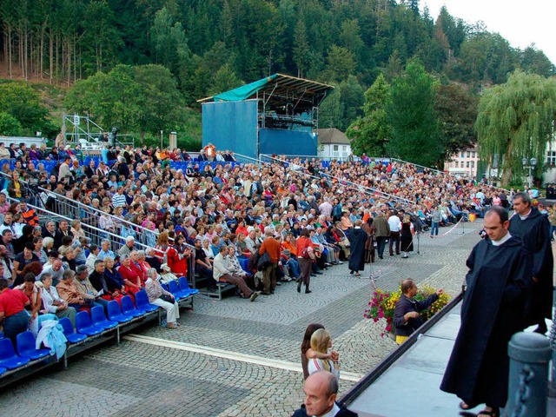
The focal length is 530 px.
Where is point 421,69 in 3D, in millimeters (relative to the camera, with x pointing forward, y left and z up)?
(50281, -13622, 13129)

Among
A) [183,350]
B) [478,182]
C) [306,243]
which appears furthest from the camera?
[478,182]

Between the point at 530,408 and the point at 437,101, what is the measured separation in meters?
58.6

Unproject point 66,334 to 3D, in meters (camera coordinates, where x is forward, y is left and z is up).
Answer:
(8.52, 3.40, -2.03)

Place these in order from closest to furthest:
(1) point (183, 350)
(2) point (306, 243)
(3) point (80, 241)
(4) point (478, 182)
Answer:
1. (1) point (183, 350)
2. (3) point (80, 241)
3. (2) point (306, 243)
4. (4) point (478, 182)

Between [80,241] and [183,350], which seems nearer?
[183,350]

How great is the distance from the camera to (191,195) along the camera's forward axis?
18.1 metres

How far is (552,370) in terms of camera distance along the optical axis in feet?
14.8

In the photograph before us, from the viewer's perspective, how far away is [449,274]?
15.9 meters

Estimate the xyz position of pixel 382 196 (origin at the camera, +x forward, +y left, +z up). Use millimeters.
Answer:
(29562, -5831, 653)

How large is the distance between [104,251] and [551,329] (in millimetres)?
8696

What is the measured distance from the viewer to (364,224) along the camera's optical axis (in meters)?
18.0

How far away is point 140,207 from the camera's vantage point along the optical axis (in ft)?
48.6

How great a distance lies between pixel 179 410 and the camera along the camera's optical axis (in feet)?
22.9

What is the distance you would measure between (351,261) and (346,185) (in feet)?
48.3

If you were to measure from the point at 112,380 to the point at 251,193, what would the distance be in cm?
1454

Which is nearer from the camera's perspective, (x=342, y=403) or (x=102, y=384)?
(x=342, y=403)

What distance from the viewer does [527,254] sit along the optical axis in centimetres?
398

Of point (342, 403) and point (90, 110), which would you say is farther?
point (90, 110)

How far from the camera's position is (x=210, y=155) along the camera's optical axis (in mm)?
26266

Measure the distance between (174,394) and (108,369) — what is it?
1576 millimetres

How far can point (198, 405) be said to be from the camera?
7.14 m

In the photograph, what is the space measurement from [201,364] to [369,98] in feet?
187
